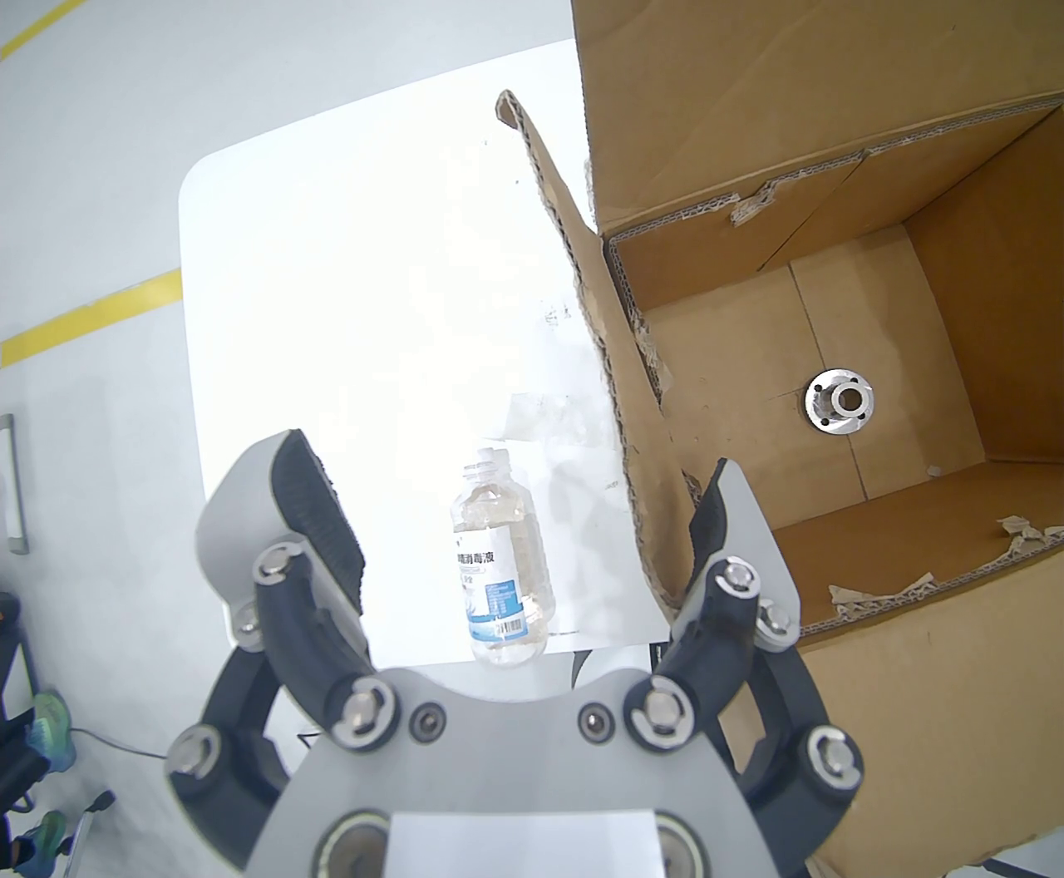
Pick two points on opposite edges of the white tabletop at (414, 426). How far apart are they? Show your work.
True span ≈ 58.5 cm
Opposite edges: (363, 100), (451, 661)
Span in the image = √((451 − 363)² + (661 − 100)²) = 568 px
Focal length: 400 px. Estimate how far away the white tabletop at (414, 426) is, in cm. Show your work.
Distance = focal length × true span ÷ span in the image = 400 × 58.5 ÷ 568 = 41.2 cm
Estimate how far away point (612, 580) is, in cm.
36.6
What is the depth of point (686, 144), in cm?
18.1
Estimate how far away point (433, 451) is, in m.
0.388
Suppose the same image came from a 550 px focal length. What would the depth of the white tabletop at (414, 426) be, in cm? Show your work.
Distance = focal length × true span ÷ span in the image = 550 × 58.5 ÷ 568 = 56.6 cm
